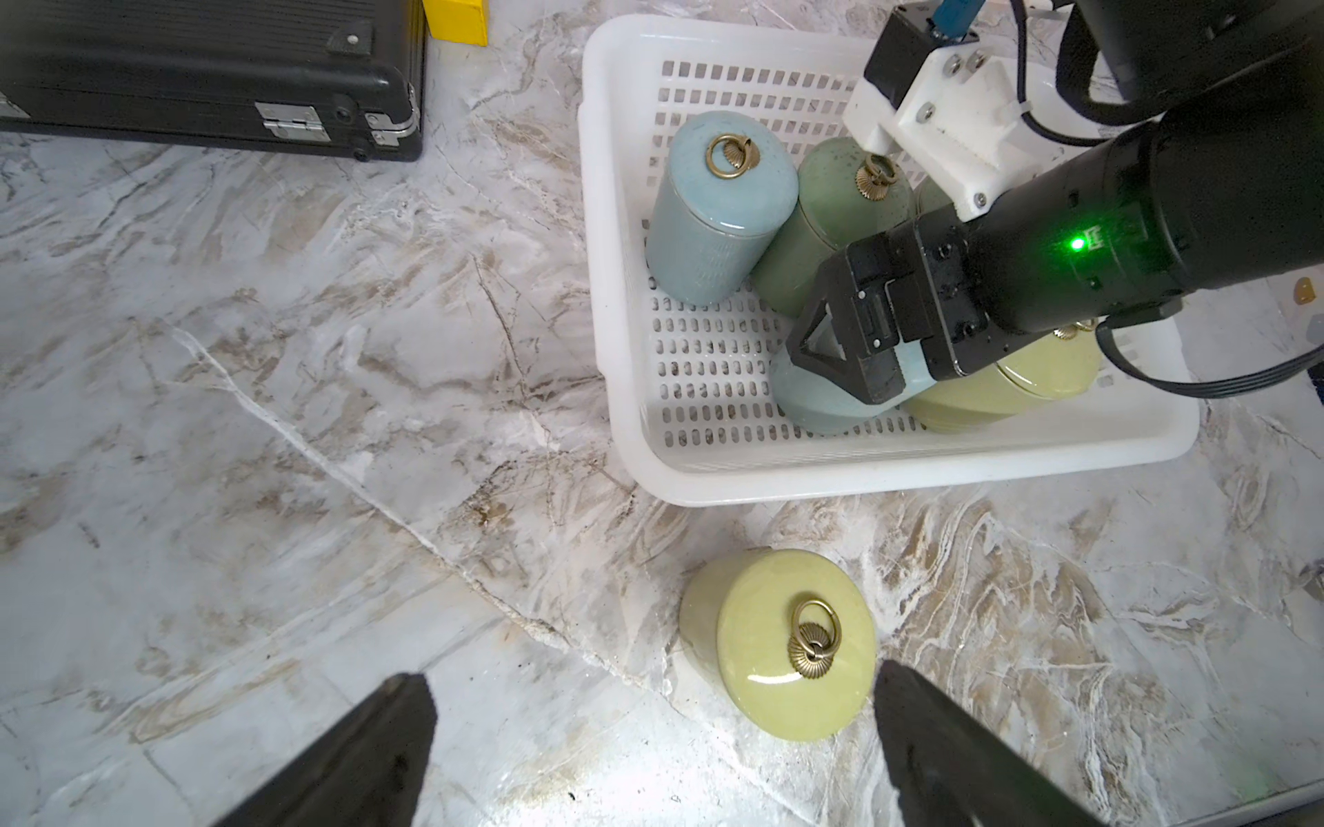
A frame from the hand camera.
(1) Could you tell me the width of the blue canister located at 728,191?
(A) 4 cm
(B) 7 cm
(C) 1 cm
(D) 2 cm
Solution: (B)
(2) Between the white basket located at 710,446 and the blue canister located at 728,191, which is nearer the lens?
(A) the white basket
(B) the blue canister
Solution: (B)
